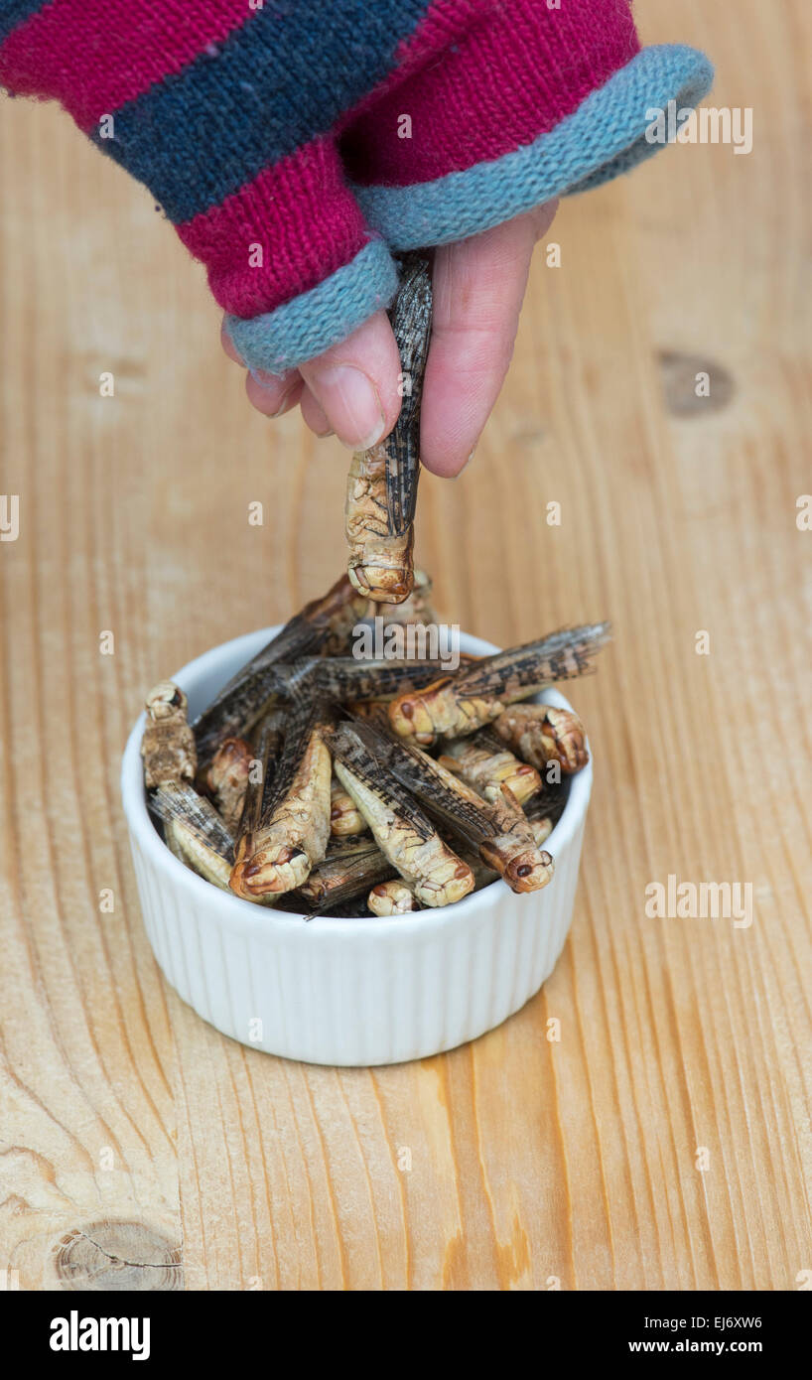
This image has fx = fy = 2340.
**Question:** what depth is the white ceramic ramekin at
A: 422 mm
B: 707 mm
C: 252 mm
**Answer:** A

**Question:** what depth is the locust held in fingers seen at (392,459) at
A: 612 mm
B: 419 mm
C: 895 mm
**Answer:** B

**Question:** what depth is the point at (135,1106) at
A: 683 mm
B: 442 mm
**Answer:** B

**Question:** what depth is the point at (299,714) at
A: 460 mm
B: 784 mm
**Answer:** A

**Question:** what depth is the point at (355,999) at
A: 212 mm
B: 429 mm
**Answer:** B

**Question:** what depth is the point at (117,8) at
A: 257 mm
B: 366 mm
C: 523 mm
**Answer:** B

